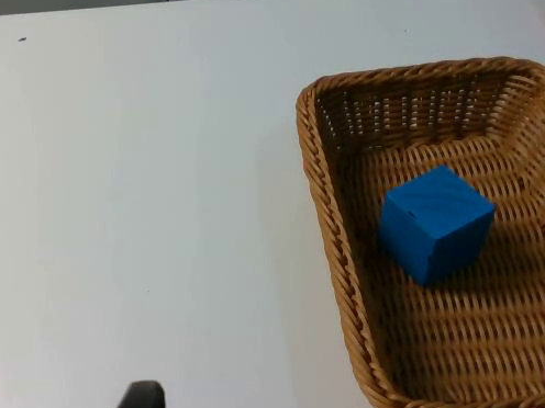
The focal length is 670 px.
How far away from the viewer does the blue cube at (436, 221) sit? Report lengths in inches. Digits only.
17.1
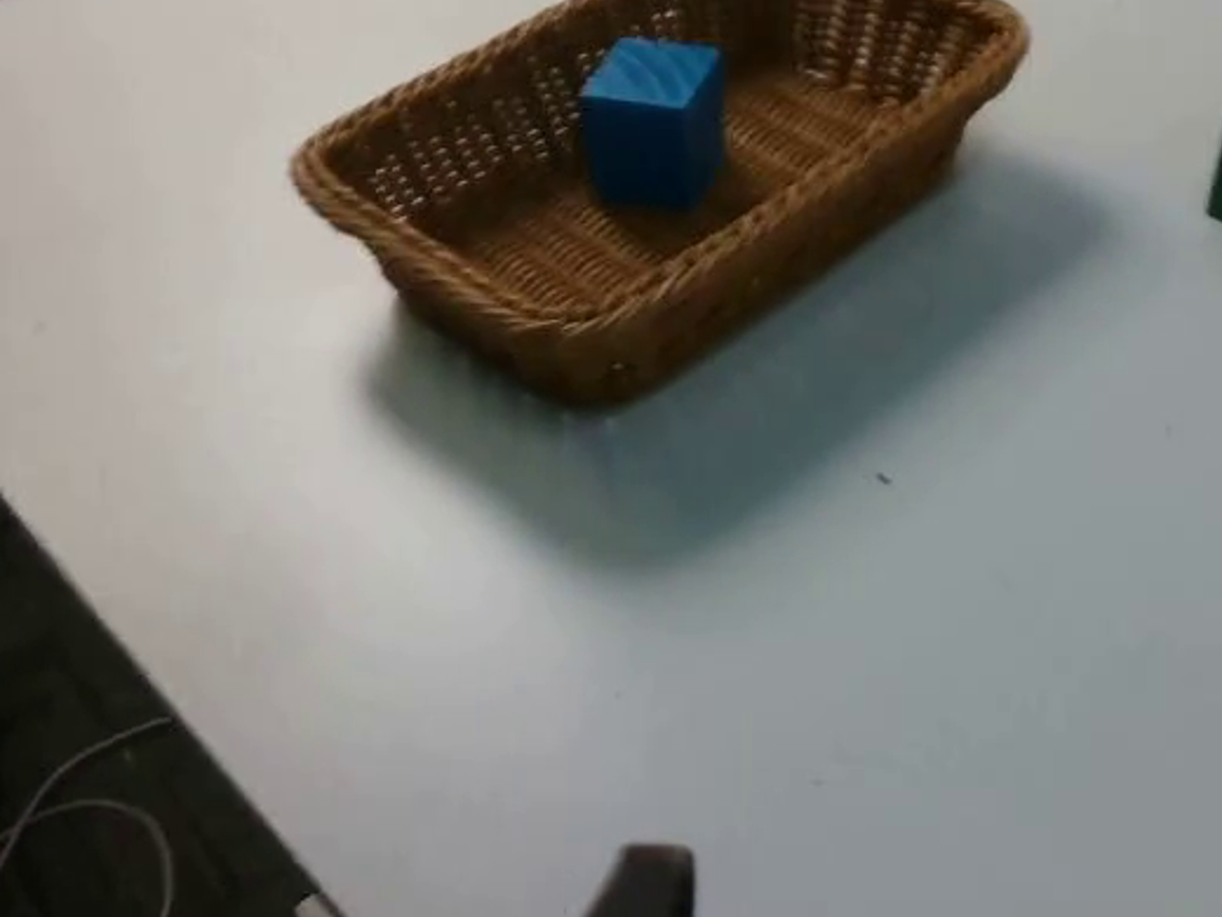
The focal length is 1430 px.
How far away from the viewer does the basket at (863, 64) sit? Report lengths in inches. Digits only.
28.3
